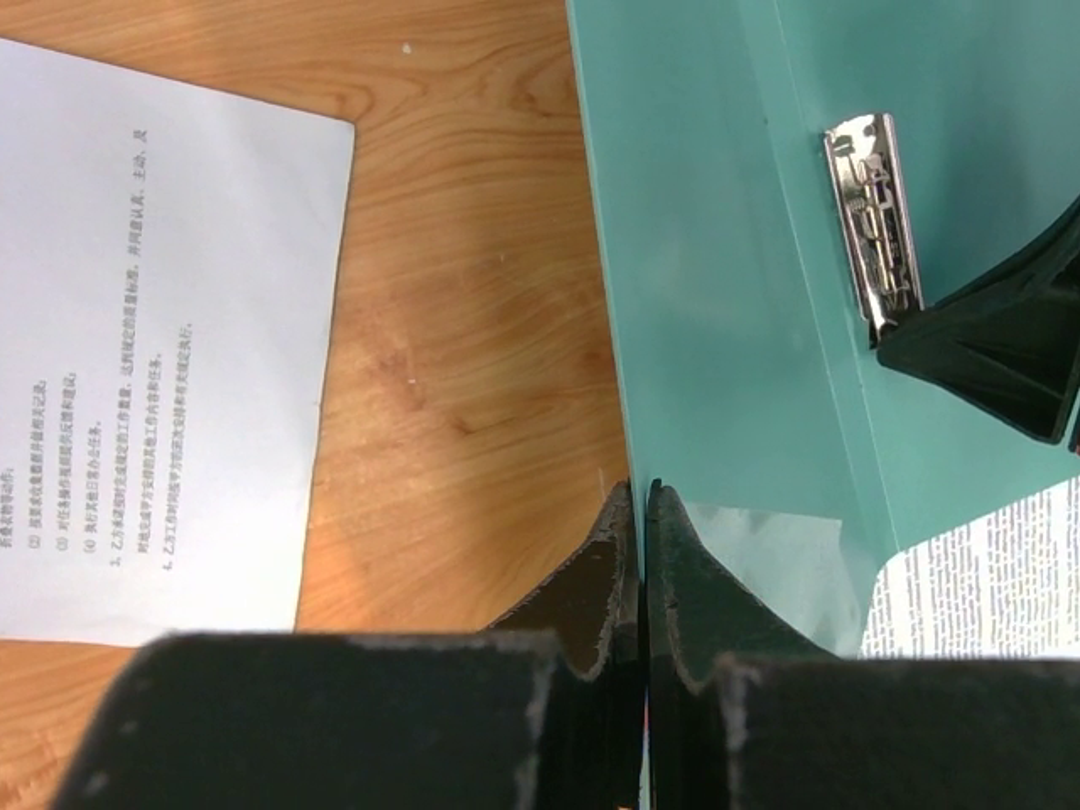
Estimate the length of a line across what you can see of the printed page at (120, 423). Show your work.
Real size ≈ 21.0 cm
Opposite edges: (110, 641), (138, 73)
Apparent size = √((138 - 110)² + (641 - 73)²) = 569 px
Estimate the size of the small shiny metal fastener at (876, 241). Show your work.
Real size ≈ 8.8 cm
Opposite edges: (856, 118), (891, 328)
Apparent size = √((891 - 856)² + (328 - 118)²) = 213 px
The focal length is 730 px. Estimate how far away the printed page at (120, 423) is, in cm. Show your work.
Depth = focal length × real size / apparent size = 730 × 21.0 / 569 = 26.9 cm
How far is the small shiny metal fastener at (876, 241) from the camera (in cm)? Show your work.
Depth = focal length × real size / apparent size = 730 × 8.8 / 213 = 30.2 cm
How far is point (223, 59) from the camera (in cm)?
24.2
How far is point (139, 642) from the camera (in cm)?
28.4
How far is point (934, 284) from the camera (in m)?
0.323
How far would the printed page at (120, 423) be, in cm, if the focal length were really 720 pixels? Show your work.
Depth = focal length × real size / apparent size = 720 × 21.0 / 569 = 26.6 cm
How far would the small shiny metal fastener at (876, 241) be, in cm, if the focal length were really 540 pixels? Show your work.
Depth = focal length × real size / apparent size = 540 × 8.8 / 213 = 22.3 cm
